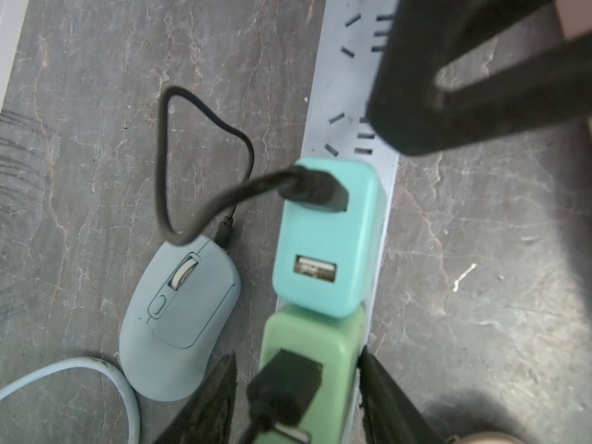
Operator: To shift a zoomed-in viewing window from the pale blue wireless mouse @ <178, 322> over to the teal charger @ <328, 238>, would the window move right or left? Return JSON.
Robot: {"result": "right"}
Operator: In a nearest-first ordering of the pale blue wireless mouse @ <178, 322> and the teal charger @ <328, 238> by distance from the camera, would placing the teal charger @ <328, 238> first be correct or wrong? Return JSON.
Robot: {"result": "correct"}
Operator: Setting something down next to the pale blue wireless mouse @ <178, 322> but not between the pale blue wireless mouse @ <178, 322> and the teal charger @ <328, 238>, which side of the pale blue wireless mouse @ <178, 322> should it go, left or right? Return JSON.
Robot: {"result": "left"}
